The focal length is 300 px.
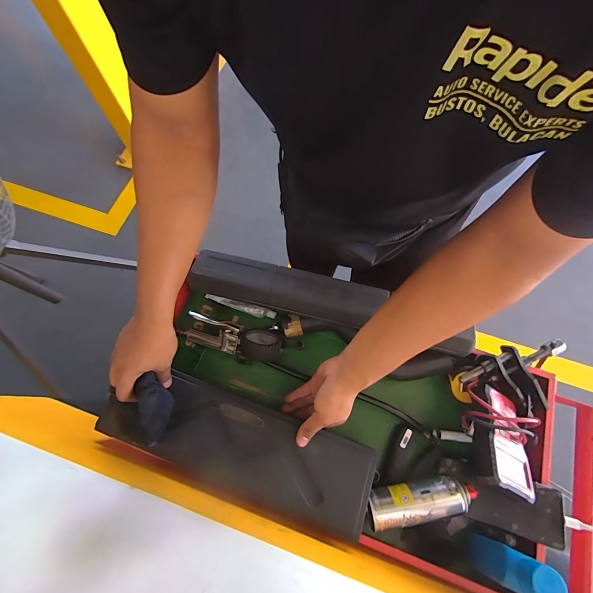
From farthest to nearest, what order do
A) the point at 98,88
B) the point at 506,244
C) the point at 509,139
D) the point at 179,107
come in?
1. the point at 98,88
2. the point at 179,107
3. the point at 506,244
4. the point at 509,139

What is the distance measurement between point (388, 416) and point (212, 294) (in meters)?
0.406

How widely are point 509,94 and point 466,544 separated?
57.7 cm

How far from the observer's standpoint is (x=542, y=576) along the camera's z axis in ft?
1.123

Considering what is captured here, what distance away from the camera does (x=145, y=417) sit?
422 mm

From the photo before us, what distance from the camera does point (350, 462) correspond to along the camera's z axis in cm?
44.9

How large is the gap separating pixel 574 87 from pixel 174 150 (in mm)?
335

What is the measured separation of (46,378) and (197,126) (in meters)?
1.233

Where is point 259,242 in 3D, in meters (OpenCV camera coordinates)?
(-0.171, -0.249, 1.368)

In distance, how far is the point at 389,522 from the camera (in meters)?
0.421

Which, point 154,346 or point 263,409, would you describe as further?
point 263,409

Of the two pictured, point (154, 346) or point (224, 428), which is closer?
point (154, 346)

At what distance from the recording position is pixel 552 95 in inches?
6.13

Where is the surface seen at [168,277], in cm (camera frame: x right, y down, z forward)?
(-16.8, -2.5, 39.2)

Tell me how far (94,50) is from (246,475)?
141.3cm

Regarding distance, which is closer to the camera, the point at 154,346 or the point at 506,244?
the point at 506,244

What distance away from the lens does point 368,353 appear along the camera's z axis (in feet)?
1.248

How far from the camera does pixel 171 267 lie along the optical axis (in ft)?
1.280

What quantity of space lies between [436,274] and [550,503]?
0.404m

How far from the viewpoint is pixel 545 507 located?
43.4cm

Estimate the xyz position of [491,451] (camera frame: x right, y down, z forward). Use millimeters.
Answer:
(267, 212, 407)

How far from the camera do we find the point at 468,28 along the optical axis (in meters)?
0.153

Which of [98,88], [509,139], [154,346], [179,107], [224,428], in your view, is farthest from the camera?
[98,88]
